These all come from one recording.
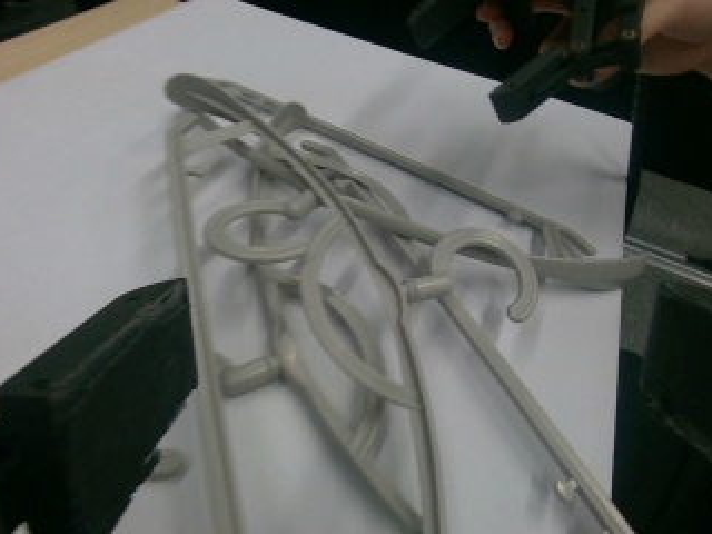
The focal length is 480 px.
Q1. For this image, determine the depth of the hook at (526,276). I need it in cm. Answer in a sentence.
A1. From the lens, the hook at (526,276) is about 27.4 centimeters away.

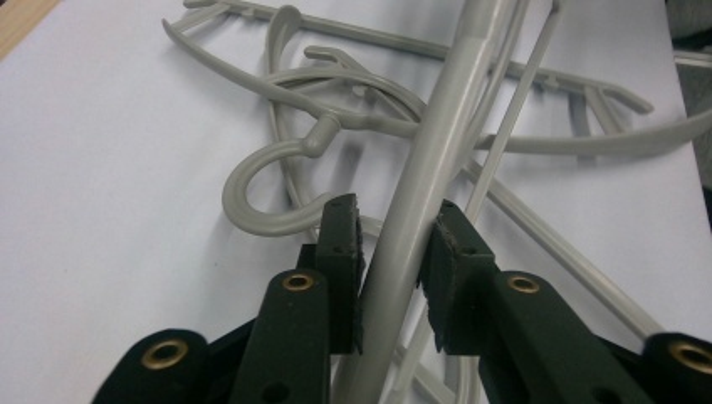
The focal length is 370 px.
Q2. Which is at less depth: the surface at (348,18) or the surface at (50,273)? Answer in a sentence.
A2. Out of the surface at (348,18) and the surface at (50,273), closest to the camera is the surface at (50,273).

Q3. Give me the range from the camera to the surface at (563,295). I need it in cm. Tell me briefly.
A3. The surface at (563,295) is at a depth of 18.4 centimeters.

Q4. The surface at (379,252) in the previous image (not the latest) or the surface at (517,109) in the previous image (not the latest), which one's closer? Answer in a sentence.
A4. Of the surface at (517,109) in the previous image (not the latest) and the surface at (379,252) in the previous image (not the latest), the lower depth value goes to the surface at (517,109) in the previous image (not the latest).

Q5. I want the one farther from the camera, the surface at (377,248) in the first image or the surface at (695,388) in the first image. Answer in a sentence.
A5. Comparing the surface at (377,248) in the first image with the surface at (695,388) in the first image, the object at greater depth is the surface at (377,248) in the first image.

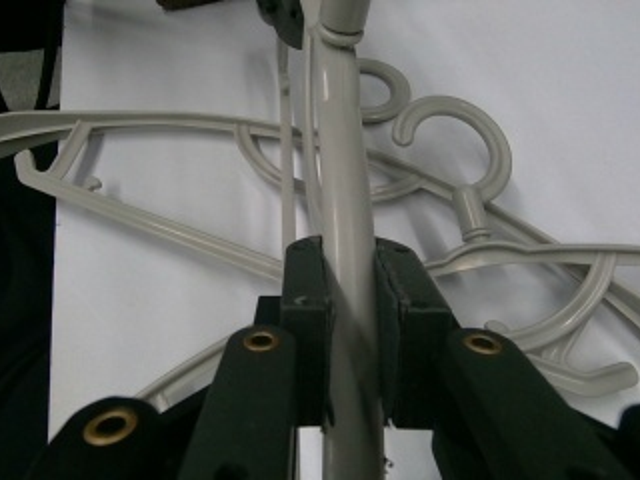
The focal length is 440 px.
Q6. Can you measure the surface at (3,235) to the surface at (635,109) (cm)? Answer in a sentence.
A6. As the crow flies, the surface at (3,235) to the surface at (635,109) is 45.2 centimeters.

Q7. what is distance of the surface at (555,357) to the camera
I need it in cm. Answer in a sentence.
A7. Seen from the camera, the surface at (555,357) lies at a depth of 19.5 centimeters.

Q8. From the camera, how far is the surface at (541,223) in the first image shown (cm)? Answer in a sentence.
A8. The surface at (541,223) in the first image shown has a depth from the camera of 34.7 centimeters.

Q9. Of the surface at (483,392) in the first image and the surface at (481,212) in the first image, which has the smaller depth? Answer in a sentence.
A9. In the comparison between the surface at (483,392) in the first image and the surface at (481,212) in the first image, the closer to the camera is the surface at (483,392) in the first image.

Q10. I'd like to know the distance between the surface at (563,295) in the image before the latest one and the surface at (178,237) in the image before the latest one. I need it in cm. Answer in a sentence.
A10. The surface at (178,237) in the image before the latest one lies at a distance from the surface at (563,295) in the image before the latest one of about 21.3 centimeters.

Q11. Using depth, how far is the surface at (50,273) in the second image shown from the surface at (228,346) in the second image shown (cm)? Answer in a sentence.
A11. The straight-line distance between the surface at (50,273) in the second image shown and the surface at (228,346) in the second image shown is 20.8 centimeters.

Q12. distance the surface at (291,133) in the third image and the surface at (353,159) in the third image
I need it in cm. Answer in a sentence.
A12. Measured in 3D, the distance from the surface at (291,133) in the third image to the surface at (353,159) in the third image is 16.2 centimeters.

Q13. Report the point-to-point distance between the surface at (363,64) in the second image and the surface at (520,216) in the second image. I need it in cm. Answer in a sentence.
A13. The vector from the surface at (363,64) in the second image to the surface at (520,216) in the second image has a length of 15.7 centimeters.

